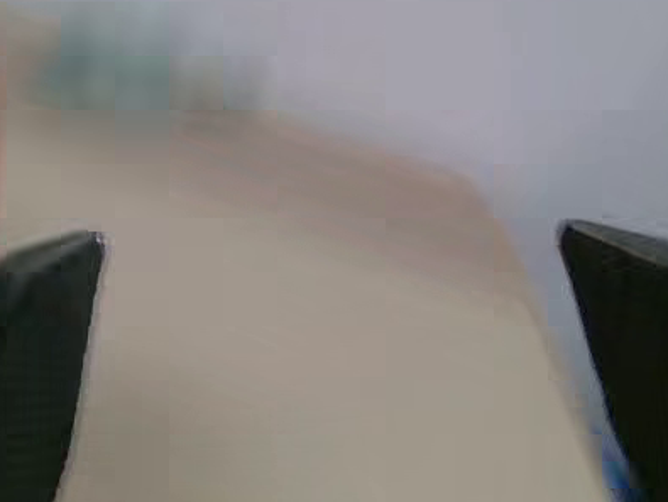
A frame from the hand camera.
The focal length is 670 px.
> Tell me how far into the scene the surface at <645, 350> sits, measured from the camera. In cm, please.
Depth: 8.4 cm.
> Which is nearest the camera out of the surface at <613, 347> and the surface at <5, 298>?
I'd say the surface at <5, 298>.
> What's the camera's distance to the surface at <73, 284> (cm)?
About 8.8 cm from the camera.
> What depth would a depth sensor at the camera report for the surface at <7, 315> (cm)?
Roughly 6.5 cm.
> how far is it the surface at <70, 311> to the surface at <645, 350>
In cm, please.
My estimate is 7.2 cm.
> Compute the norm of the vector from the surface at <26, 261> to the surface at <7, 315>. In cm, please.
About 1.4 cm, straight-line.
